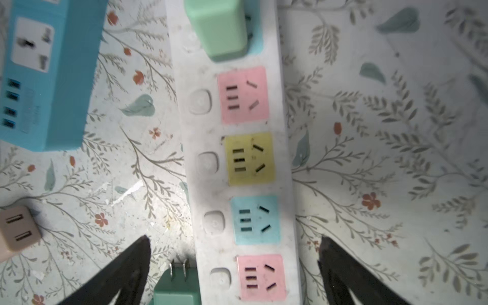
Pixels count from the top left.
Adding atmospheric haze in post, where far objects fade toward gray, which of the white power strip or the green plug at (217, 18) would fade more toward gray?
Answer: the white power strip
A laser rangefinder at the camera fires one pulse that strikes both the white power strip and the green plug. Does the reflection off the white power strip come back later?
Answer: yes
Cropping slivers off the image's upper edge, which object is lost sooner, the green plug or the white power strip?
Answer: the green plug
